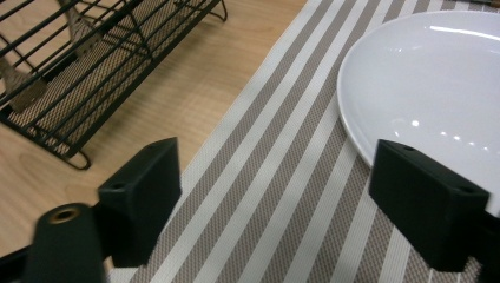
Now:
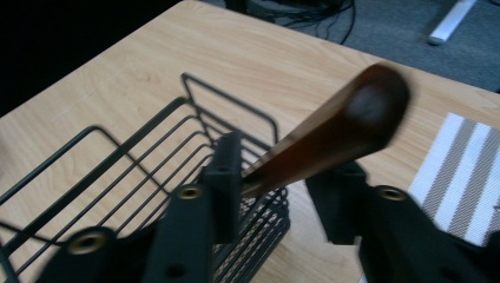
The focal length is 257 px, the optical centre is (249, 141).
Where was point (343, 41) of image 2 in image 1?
out of view
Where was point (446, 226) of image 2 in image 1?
[344, 1]
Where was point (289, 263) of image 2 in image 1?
[229, 37]
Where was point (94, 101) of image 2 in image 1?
out of view
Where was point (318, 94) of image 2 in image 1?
out of view
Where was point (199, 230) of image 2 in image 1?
on the gripper
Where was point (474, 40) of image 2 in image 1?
out of view
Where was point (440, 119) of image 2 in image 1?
out of view
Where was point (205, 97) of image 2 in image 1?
out of view
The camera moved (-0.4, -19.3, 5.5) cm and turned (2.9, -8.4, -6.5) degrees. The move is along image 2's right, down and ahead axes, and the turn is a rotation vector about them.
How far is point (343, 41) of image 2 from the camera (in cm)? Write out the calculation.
Same point in image 1: out of view, so can't triangulate
Depth by eye ≈ 131.3 cm
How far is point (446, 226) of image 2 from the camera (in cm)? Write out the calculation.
Same point in image 1: (344, 1)
Lens distortion: small
Corrected for the turn = (344, 1) rotated by (-2.9, 8.4, 6.5) degrees = (402, 22)
Shift in y = 22 - 226 = -204 px
Pixels from centre = 22 - 141 = -119 px
Depth = (focal length × move down - pixels from centre × move ahead) / shift = (257 × (-19.3) - (-119) × 5.5) / (-204) = (-4960.1 - (-654.5)) / (-204) = -4305.6 / (-204) = 21.1 cm
